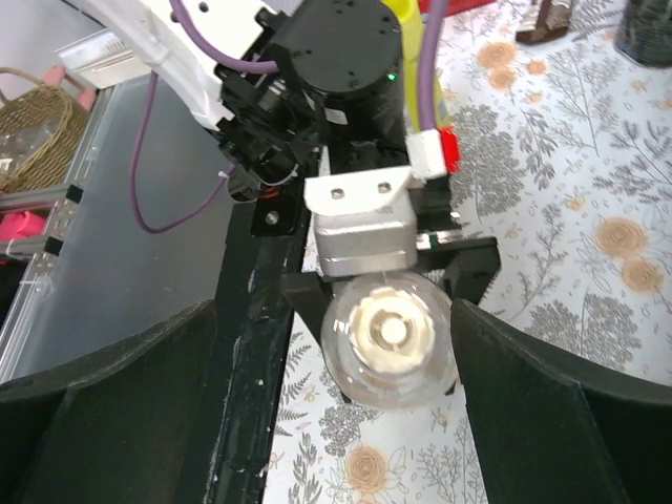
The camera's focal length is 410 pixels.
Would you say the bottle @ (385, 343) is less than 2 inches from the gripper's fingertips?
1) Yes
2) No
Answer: 1
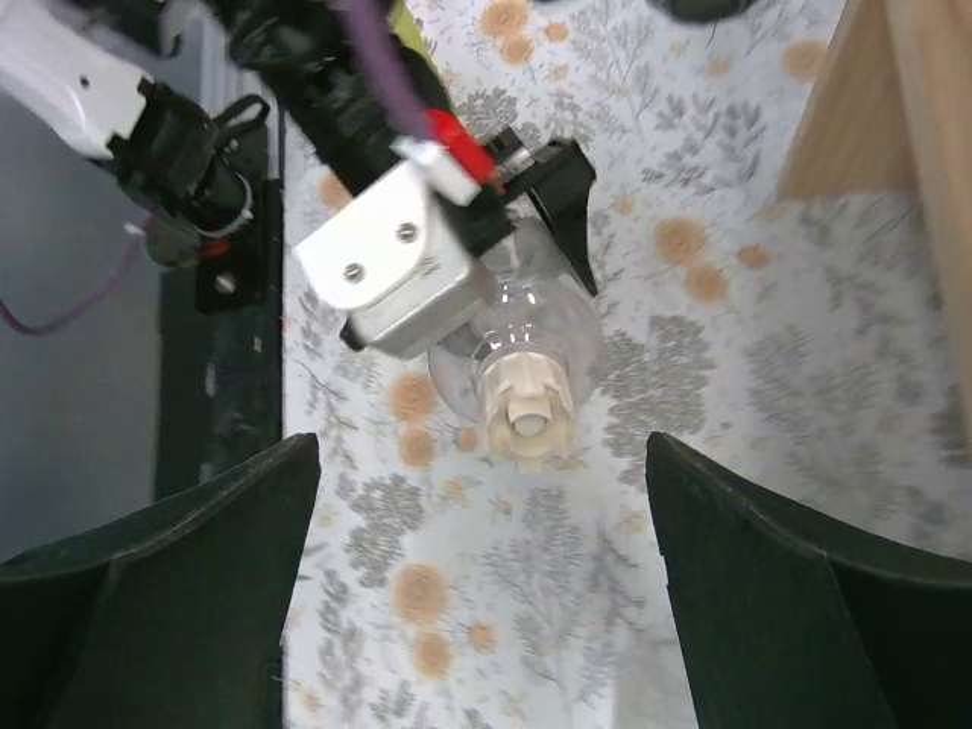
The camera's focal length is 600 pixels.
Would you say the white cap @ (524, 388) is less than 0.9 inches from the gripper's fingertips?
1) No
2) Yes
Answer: 1
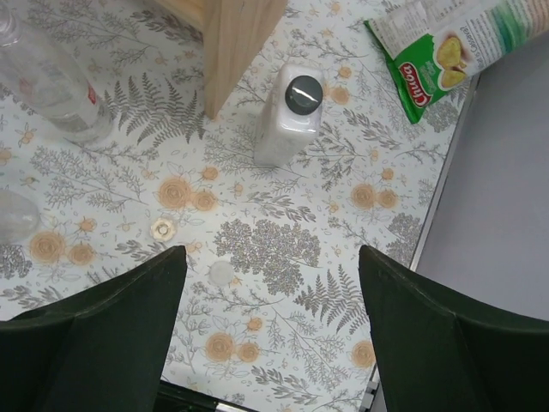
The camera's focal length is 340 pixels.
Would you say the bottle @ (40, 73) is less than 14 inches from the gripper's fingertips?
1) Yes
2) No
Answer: 1
